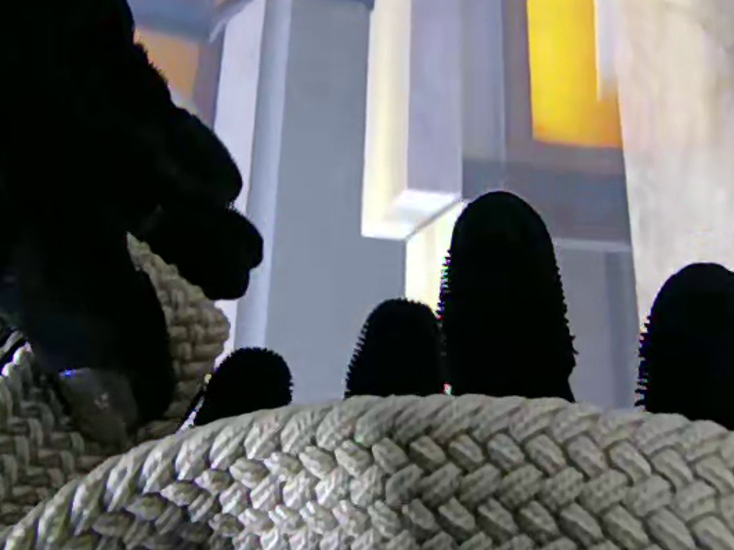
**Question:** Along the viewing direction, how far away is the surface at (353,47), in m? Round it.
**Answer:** 0.52

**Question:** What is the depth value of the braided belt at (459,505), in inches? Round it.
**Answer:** 3

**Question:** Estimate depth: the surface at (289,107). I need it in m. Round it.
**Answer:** 0.50

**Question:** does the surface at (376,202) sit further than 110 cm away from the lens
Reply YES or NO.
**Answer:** NO

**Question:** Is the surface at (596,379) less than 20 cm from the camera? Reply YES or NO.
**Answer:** NO

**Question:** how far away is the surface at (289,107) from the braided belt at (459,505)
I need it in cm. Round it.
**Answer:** 46

